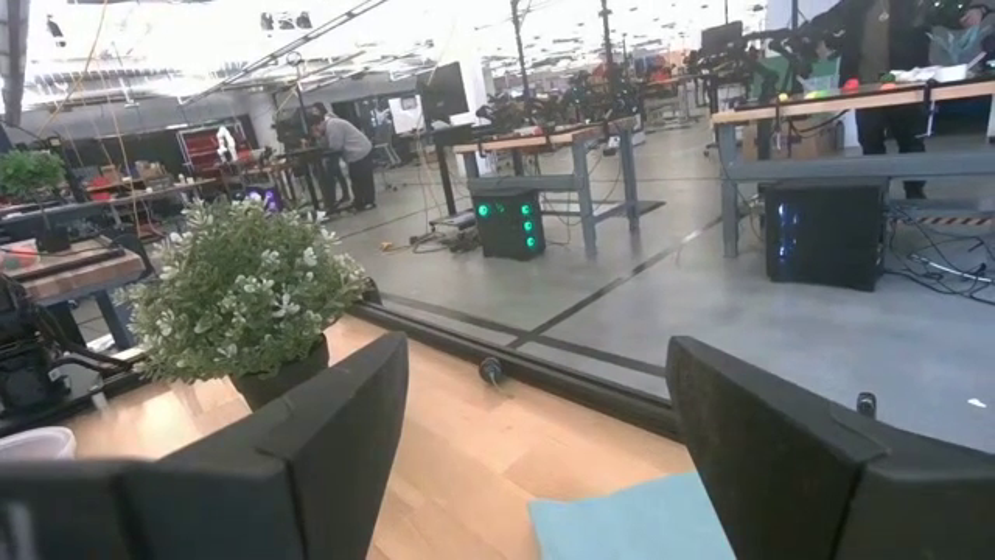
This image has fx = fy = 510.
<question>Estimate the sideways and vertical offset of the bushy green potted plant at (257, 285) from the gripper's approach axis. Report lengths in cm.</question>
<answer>Left: 18.5 centimeters; down: 7.8 centimeters</answer>
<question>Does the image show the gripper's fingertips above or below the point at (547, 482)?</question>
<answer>Above</answer>
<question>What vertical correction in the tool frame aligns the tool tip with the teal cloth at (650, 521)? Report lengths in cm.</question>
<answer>Down: 17.6 centimeters</answer>
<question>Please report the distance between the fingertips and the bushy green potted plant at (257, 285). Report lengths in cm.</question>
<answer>31.8 centimeters</answer>
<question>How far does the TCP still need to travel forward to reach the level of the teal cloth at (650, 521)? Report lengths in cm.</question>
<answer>12.5 centimeters</answer>
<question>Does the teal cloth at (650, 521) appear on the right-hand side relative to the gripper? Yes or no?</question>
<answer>Yes</answer>
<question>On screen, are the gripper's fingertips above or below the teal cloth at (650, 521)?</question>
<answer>Above</answer>
